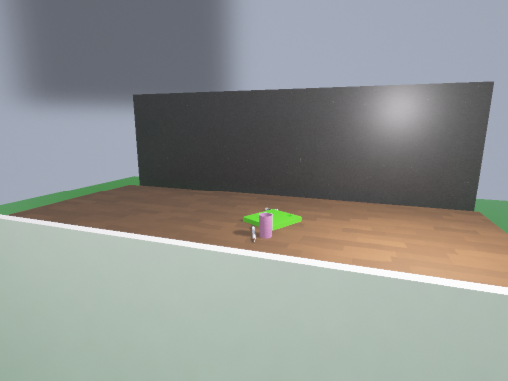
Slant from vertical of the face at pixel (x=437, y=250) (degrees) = 90
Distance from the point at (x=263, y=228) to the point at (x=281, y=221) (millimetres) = 138
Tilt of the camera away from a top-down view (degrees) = 78
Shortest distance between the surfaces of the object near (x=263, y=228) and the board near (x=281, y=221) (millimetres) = 34
